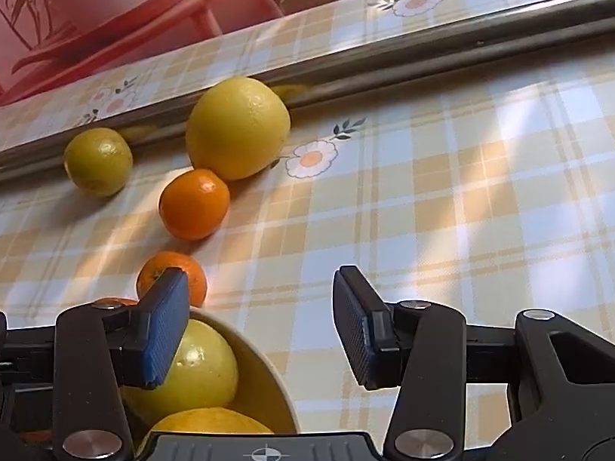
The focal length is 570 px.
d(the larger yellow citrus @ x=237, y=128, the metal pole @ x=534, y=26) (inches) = 7.0
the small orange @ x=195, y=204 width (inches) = 1.6
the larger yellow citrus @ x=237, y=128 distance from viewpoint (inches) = 11.9
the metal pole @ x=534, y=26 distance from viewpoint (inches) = 11.3
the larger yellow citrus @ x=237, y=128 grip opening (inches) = 2.1
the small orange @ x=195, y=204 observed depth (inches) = 11.5
